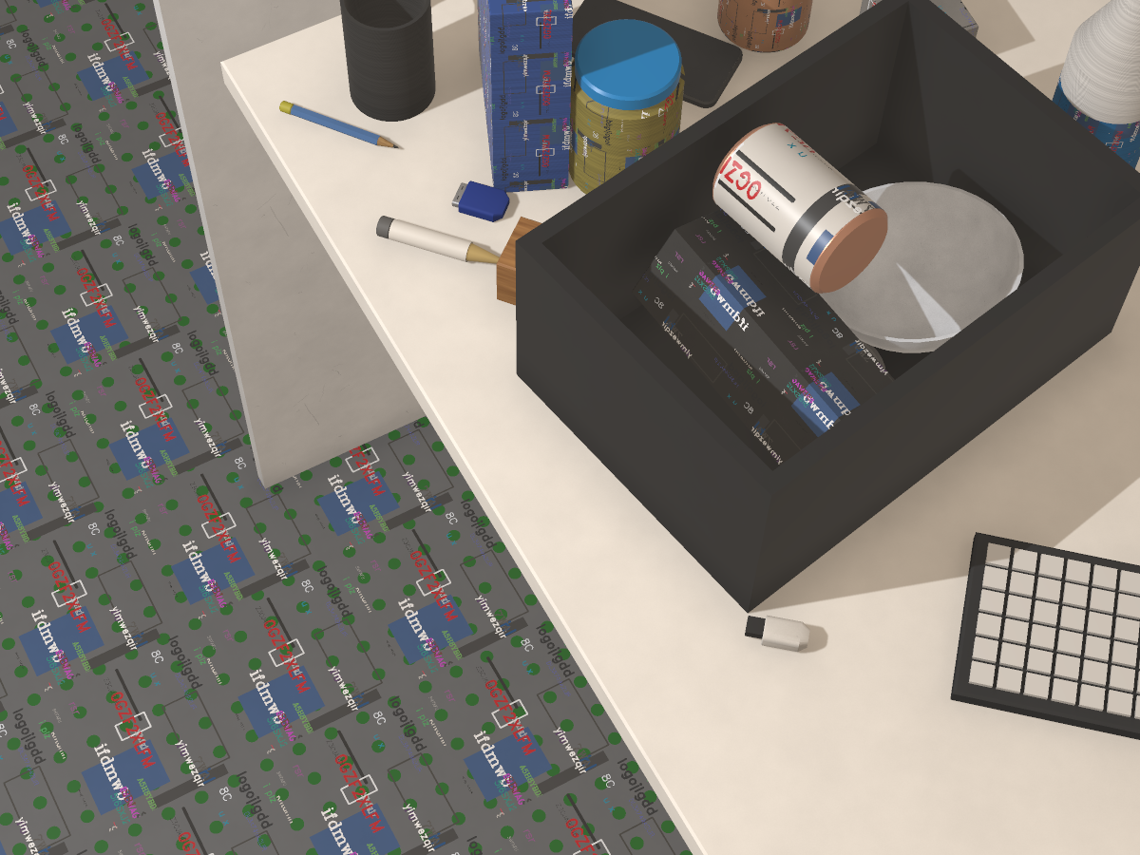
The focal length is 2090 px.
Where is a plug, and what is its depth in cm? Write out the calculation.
Location: (481, 201)
Edge pixels: (456, 194), (506, 208)
Size in pixels = sqrt((506 - 456)^2 + (208 - 194)^2) = 52 px
Physical size: about 4.2 cm
Depth = focal length * physical size / size in pixels = 2090 * 4.2 / 52 = 168.8 cm
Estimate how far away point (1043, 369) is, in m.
1.556
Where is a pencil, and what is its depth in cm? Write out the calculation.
Location: (334, 124)
Edge pixels: (280, 105), (398, 147)
Size in pixels = sqrt((398 - 280)^2 + (147 - 105)^2) = 125 px
Physical size: about 10.5 cm
Depth = focal length * physical size / size in pixels = 2090 * 10.5 / 125 = 175.6 cm
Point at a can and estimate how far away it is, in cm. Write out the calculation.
Location: (800, 207)
Edge pixels: (730, 149), (867, 266)
Size in pixels = sqrt((867 - 730)^2 + (266 - 149)^2) = 180 px
Physical size: about 12.7 cm
Depth = focal length * physical size / size in pixels = 2090 * 12.7 / 180 = 147.5 cm
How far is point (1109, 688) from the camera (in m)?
1.441
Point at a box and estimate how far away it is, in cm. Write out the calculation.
Location: (526, 90)
Edge pixels: (484, 96), (570, 96)
Size in pixels = 570 - 484 = 86 px
Physical size: about 6.6 cm
Depth = focal length * physical size / size in pixels = 2090 * 6.6 / 86 = 160.4 cm
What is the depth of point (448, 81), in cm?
173.2
